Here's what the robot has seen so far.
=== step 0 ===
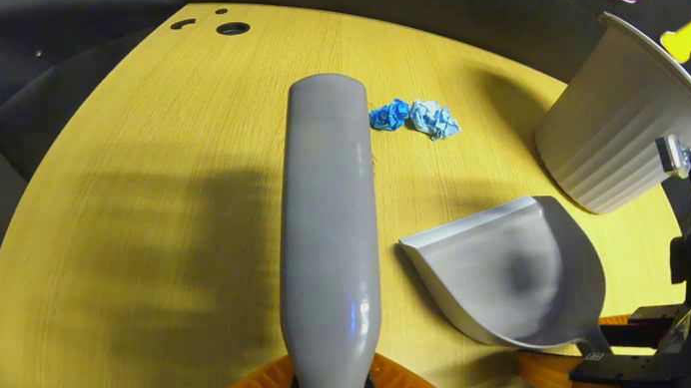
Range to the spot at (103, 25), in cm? About 34.6 centimeters.
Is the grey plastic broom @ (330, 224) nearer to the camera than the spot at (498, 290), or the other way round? The grey plastic broom @ (330, 224).
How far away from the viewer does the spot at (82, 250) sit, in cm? About 19.2 centimeters.
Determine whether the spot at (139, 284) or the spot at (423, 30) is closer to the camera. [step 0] The spot at (139, 284).
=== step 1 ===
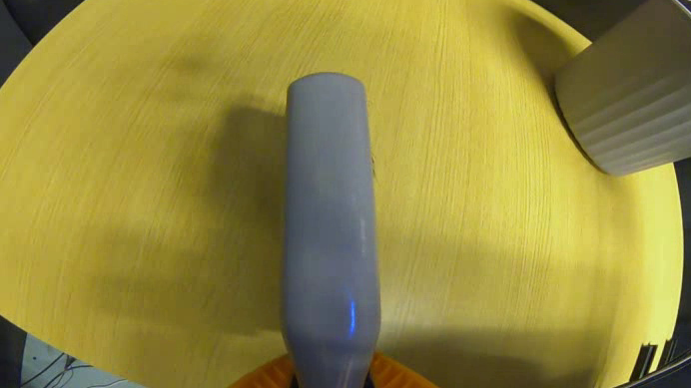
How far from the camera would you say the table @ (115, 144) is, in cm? About 18.7 centimeters.
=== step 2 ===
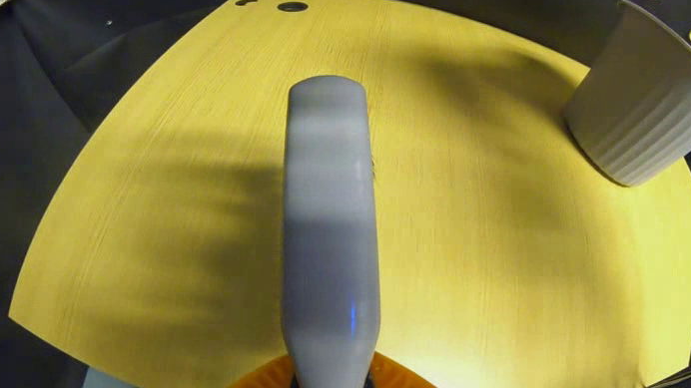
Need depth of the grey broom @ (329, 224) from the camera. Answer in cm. About 10.8 centimeters.
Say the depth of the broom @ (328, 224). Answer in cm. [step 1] About 11.4 centimeters.
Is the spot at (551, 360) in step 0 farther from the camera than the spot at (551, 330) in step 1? No.
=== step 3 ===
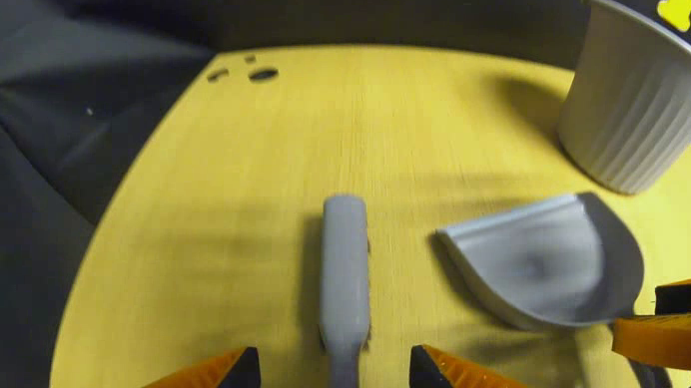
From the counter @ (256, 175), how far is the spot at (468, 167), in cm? About 24.5 centimeters.
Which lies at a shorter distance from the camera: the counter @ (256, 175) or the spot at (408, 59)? The counter @ (256, 175).
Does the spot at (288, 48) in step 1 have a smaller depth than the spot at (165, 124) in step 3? Yes.
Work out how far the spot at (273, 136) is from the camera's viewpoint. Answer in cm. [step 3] About 40.1 centimeters.
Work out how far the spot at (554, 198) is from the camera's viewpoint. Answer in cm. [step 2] About 30.7 centimeters.
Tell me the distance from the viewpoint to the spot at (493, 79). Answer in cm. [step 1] About 30.1 centimeters.
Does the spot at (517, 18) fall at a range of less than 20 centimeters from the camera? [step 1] No.
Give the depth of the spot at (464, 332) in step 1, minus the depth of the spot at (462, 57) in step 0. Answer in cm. -28.0 centimeters.
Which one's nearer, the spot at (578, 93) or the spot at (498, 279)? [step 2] The spot at (498, 279).
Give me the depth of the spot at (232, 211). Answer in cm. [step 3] About 31.5 centimeters.
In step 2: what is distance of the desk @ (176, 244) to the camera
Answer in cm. About 23.1 centimeters.
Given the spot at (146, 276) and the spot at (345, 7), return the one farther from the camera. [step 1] The spot at (345, 7).
